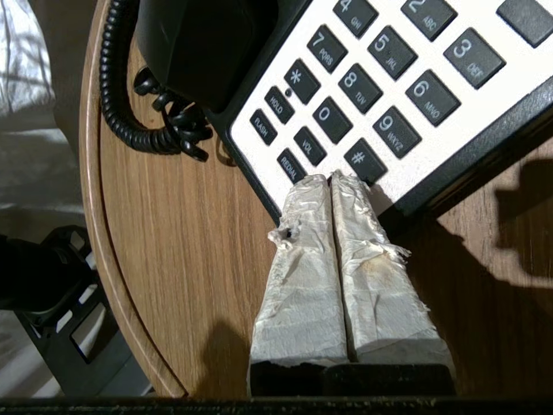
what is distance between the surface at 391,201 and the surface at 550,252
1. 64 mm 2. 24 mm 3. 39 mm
1
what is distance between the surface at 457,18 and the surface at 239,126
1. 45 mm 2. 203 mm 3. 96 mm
3
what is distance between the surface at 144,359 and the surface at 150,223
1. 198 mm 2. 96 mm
2
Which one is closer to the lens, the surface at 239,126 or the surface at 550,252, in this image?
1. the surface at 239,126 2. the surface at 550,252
2
